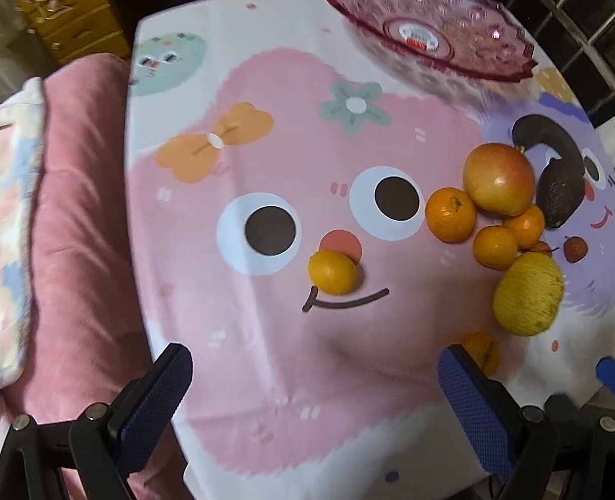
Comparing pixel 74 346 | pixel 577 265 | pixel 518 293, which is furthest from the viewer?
pixel 74 346

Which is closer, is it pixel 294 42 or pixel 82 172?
pixel 294 42

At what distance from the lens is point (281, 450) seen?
20.4 centimetres

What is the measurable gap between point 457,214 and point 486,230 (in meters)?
0.034

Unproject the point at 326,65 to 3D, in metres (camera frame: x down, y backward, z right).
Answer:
(-0.195, -0.286, 0.019)

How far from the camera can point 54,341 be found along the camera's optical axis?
12.52 inches

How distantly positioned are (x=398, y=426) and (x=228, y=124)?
30.0cm

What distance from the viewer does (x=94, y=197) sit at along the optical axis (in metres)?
0.412

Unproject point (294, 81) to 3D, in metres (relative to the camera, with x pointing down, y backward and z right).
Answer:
(-0.169, -0.278, -0.013)

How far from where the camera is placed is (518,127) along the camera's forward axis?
0.877ft

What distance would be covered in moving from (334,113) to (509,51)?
256 millimetres

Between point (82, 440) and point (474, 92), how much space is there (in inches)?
16.80

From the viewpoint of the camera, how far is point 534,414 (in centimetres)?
6.0

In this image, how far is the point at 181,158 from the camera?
253mm

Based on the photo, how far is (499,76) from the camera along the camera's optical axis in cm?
21.9

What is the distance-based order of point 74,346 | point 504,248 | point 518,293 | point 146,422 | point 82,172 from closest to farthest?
1. point 146,422
2. point 518,293
3. point 504,248
4. point 74,346
5. point 82,172

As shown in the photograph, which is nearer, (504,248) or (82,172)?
(504,248)

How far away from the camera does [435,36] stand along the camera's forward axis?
31.3cm

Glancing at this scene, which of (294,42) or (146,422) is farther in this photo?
(294,42)

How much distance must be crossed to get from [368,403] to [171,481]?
1.280 ft

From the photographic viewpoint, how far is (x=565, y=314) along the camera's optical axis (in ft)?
0.787

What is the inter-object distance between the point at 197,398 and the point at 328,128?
0.256 meters

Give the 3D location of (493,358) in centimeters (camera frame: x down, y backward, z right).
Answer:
(8.3, -19.8, 14.5)
